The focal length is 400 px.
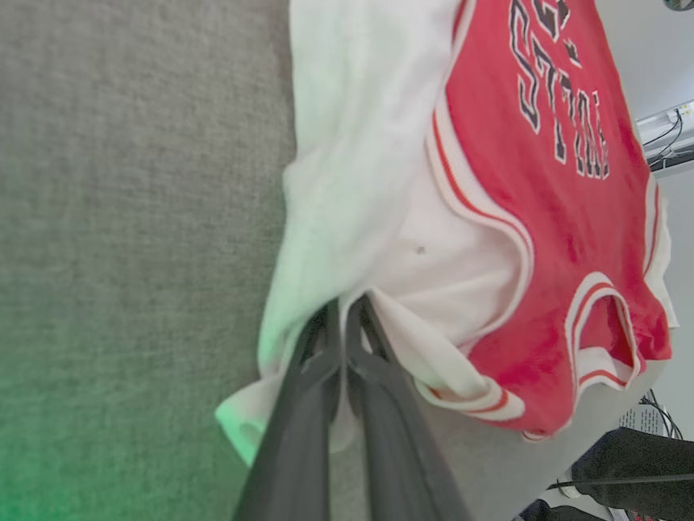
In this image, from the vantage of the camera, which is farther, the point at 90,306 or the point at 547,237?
the point at 547,237

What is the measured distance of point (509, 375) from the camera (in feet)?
0.54

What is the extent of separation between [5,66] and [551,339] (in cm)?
21.3

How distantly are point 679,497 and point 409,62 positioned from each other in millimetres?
925

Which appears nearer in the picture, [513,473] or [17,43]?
[17,43]

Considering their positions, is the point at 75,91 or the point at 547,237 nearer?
the point at 75,91

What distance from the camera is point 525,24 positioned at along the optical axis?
0.20m

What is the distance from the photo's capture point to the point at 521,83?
18.7 centimetres

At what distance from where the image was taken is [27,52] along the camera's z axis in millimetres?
67

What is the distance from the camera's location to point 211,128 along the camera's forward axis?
88mm

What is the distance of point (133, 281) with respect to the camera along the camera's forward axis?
0.08 metres

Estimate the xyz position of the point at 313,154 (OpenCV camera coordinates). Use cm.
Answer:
(-0.9, -2.7, 10.1)

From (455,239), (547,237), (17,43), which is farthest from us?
(547,237)

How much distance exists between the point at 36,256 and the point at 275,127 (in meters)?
0.06

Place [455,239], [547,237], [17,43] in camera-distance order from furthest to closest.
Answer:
[547,237] > [455,239] > [17,43]

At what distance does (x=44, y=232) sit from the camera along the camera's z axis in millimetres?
69

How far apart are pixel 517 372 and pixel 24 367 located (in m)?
0.16

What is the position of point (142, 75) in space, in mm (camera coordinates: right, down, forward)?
(-42, -38, 79)

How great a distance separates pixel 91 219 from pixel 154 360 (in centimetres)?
3.0

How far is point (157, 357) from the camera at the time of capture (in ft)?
0.27

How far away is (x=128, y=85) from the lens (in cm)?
7.7

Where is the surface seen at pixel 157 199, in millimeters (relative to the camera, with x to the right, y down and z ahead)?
(-39, -13, 81)
